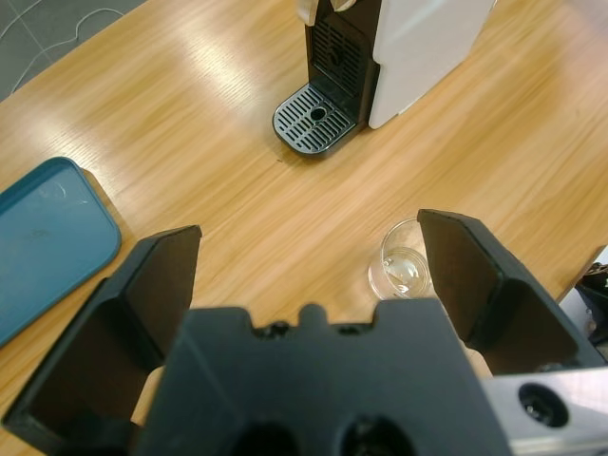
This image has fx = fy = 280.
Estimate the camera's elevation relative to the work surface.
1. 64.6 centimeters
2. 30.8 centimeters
2.
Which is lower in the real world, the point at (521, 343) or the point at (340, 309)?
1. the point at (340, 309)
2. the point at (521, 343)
1.
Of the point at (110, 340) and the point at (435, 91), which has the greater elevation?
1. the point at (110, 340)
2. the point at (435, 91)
1.
